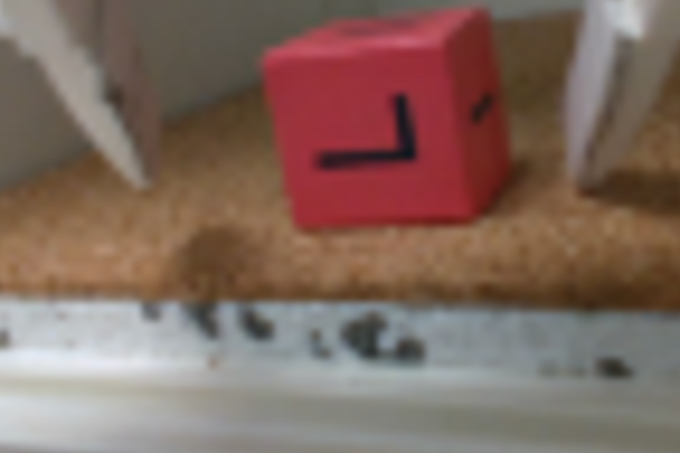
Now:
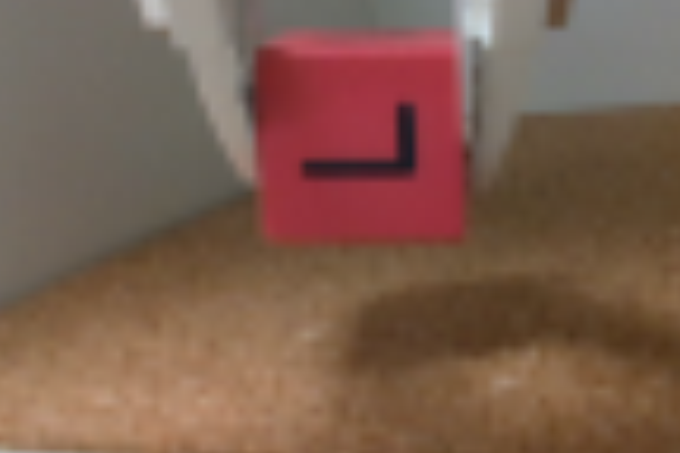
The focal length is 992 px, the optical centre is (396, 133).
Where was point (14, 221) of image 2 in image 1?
[14, 106]
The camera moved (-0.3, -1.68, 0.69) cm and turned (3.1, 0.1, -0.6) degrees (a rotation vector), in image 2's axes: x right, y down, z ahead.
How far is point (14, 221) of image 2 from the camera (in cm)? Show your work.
In image 1: (14, 106)
Lens distortion: small
Corrected for the turn = (14, 106) rotated by (-3.1, -0.1, 0.6) degrees = (12, 156)
Shift in y = 156 − 221 = -65 px
Pixels from centre = 156 − 133 = 23 px
Depth = (focal length × move down − pixels from centre × move ahead) ÷ shift = (992 × (-1.68) − 23 × 0.69) ÷ (-65) = (-1666.56 − 15.87) ÷ (-65) = -1682.43 ÷ (-65) = 25.9 cm
